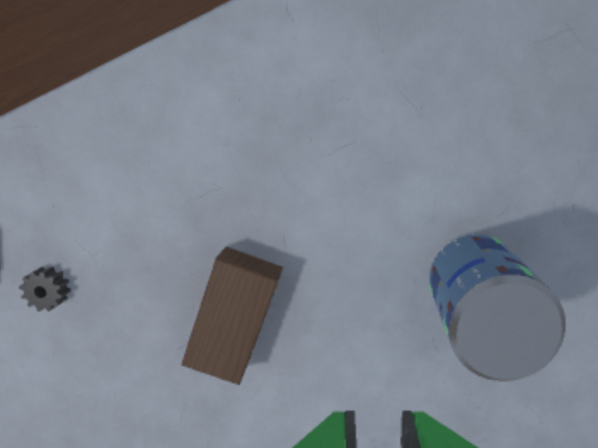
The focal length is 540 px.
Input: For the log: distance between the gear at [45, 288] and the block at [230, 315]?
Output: About 0.159 metres apart.
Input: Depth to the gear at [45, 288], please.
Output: It's roughly 0.461 metres from the lens.
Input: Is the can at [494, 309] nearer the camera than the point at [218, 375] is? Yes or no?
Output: yes
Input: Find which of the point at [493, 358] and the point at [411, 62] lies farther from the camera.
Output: The point at [411, 62] is the farther one.
